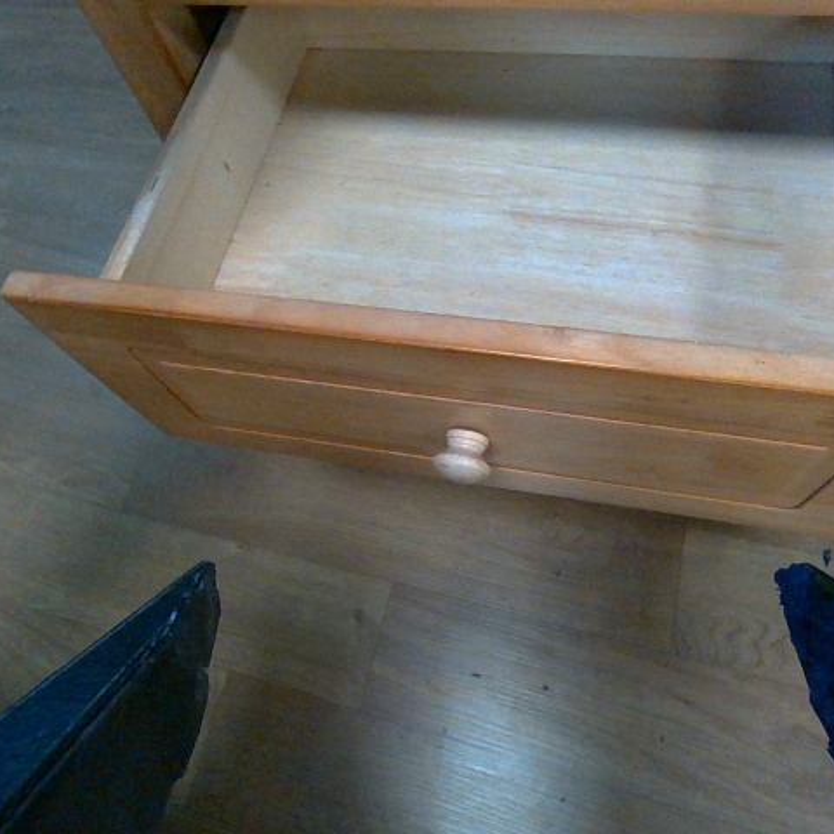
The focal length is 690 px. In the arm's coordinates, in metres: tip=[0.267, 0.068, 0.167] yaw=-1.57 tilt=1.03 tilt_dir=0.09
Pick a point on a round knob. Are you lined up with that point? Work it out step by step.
Round knob: pixel (459, 464)
Spot straight below the gripper: (531, 757)
Gap right in the picture ≈ -0.019 m
Gap up in the picture ≈ 0.094 m
Picture right, in the arm's axes = (cos(yaw), sin(yaw)) = (cos(-1.57), sin(-1.57)) = (0.001, -1.000)
Picture up, in the arm's axes = (-sin(yaw), cos(yaw)) = (1.000, 0.001)
Move = gap right · picture right + gap up · picture up = -0.019 · (0.001, -1.000) + 0.094 · (1.000, 0.001) = (0.094, 0.019) m
Goal = tip + move = (0.267, 0.068) + (0.094, 0.019) = (0.361, 0.087) m
Distance to move = √(0.094² + 0.019²) = 0.096 m
Lined up (within 0.02 m)? 0.096 ≥ 0.02, so no
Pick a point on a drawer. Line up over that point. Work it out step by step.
Drawer: pixel (629, 247)
Spot straight below the gripper: (531, 757)
Gap right in the picture ≈ 0.070 m
Gap up in the picture ≈ 0.233 m
Picture right, in the arm's axes = (cos(yaw), sin(yaw)) = (cos(-1.57), sin(-1.57)) = (0.001, -1.000)
Picture up, in the arm's axes = (-sin(yaw), cos(yaw)) = (1.000, 0.001)
Move = gap right · picture right + gap up · picture up = 0.070 · (0.001, -1.000) + 0.233 · (1.000, 0.001) = (0.233, -0.070) m
Goal = tip + move = (0.267, 0.068) + (0.233, -0.070) = (0.500, -0.002) m
Distance to move = √(0.233² + (-0.070)²) = 0.243 m
Already lined up (within 0.02 m)? 0.243 ≥ 0.02, so no
